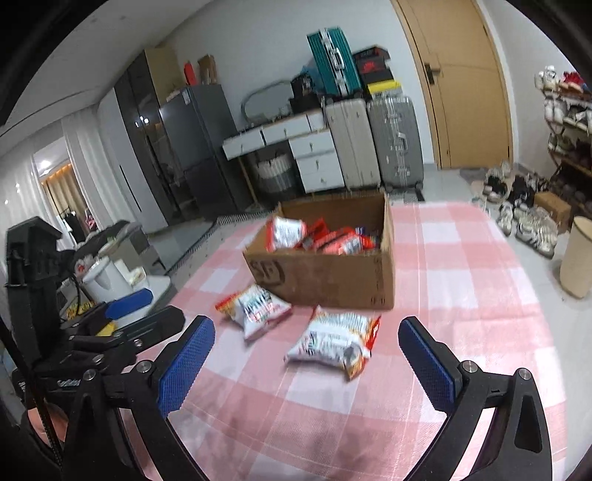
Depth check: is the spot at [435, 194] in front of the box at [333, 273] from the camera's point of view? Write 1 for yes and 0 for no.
0

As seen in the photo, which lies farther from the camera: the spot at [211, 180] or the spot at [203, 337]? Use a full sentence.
Comparing how far the spot at [211, 180] and the spot at [203, 337] are from the camera, the farther is the spot at [211, 180].

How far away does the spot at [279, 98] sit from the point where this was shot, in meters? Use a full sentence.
The image puts the spot at [279, 98] at a depth of 2.03 m.

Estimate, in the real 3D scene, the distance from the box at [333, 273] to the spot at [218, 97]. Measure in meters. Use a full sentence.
A string stretched from the box at [333, 273] to the spot at [218, 97] would measure 2.78 m.

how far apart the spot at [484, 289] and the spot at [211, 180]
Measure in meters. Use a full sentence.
The 3D distance between the spot at [484, 289] and the spot at [211, 180] comes to 2.67 m.

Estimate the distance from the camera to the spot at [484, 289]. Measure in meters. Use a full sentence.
The spot at [484, 289] appears at a camera distance of 0.28 m.

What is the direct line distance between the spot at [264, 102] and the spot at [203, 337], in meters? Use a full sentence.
Measured in 3D, the distance from the spot at [264, 102] to the spot at [203, 337] is 2.70 m.

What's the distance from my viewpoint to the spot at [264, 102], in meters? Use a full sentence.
The estimated depth of the spot at [264, 102] from the camera is 2.09 m.

